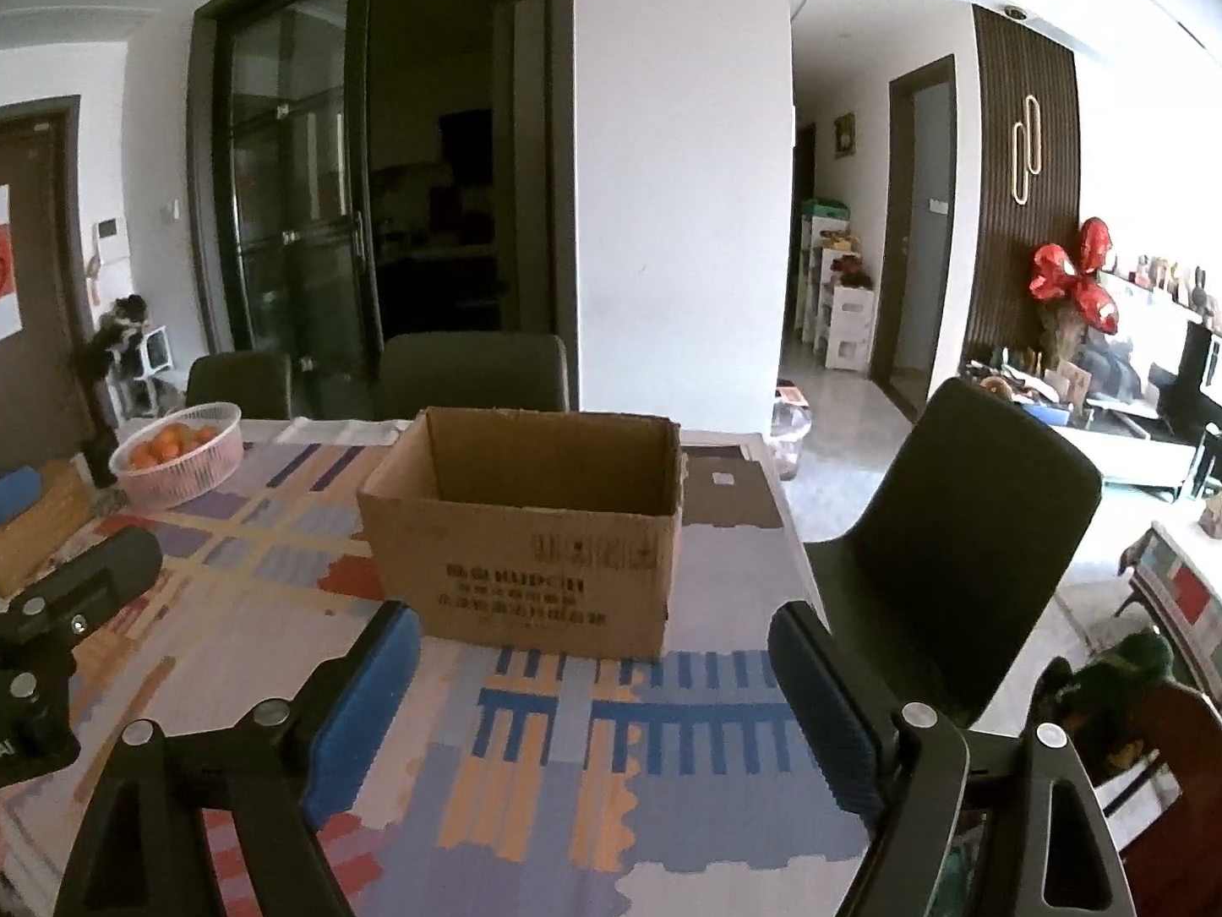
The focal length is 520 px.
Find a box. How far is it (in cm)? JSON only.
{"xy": [514, 528], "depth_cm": 34.0}
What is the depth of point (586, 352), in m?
1.528
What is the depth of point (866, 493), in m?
1.987
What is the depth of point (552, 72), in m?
1.155
